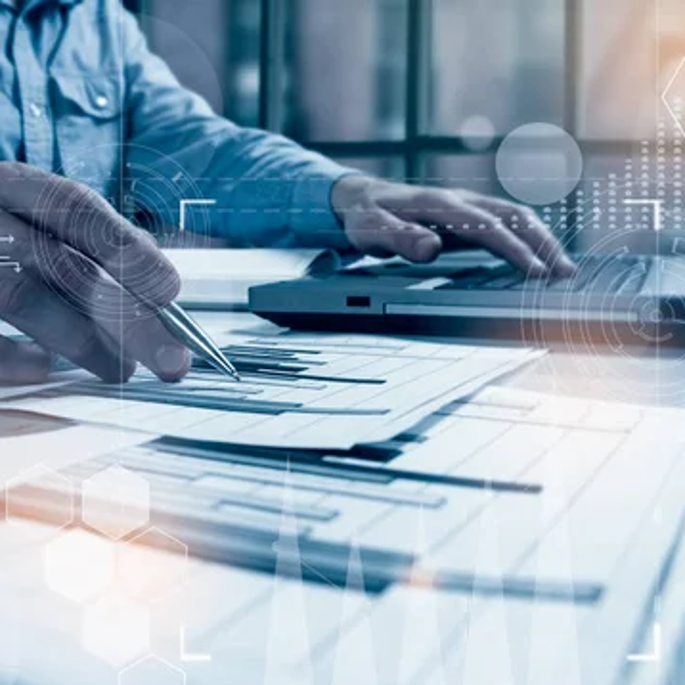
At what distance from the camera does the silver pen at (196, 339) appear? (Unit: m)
It's about 0.628 m away.
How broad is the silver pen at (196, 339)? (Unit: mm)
Probably around 10 mm.
